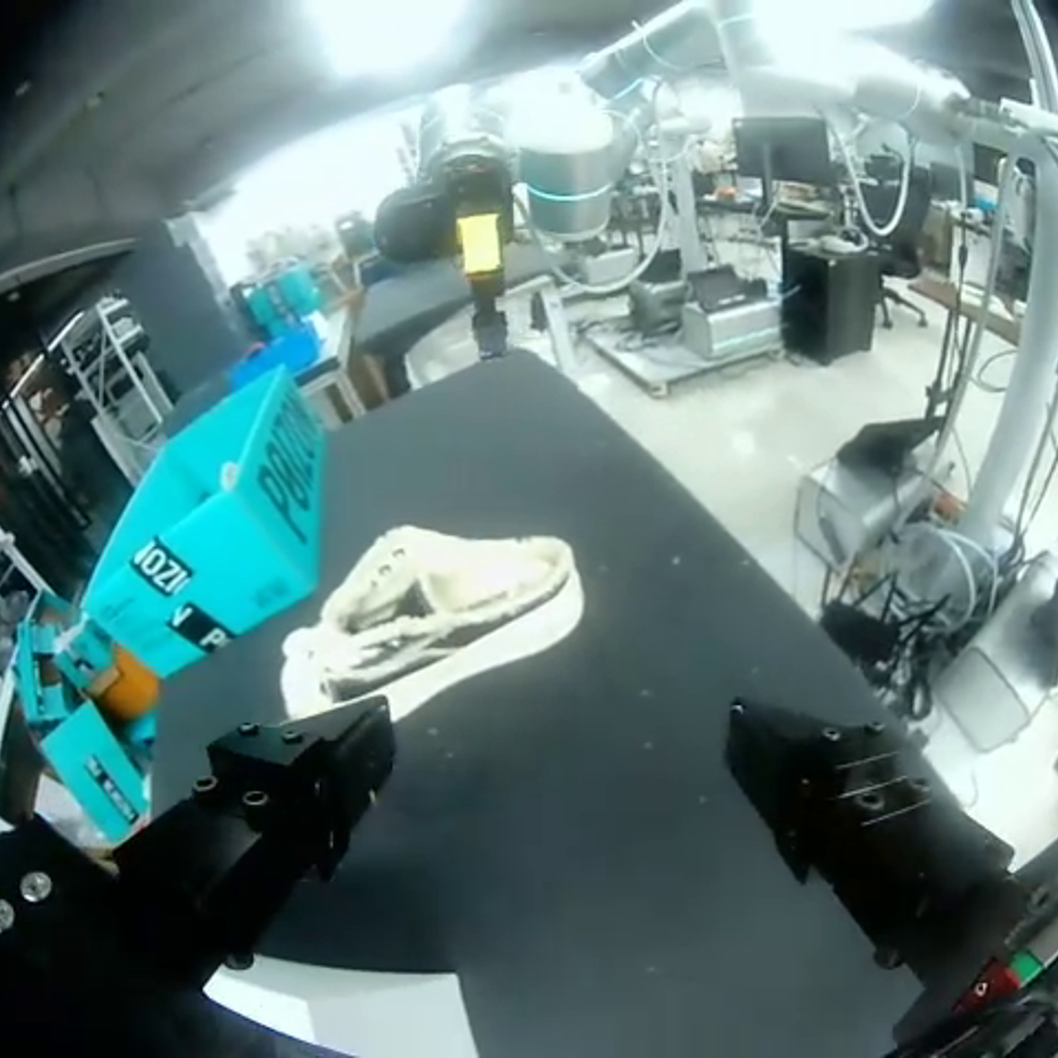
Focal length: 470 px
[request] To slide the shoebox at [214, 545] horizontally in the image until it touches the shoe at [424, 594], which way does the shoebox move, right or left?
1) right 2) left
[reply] 1) right
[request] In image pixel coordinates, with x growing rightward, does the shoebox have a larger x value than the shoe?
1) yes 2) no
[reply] 2) no
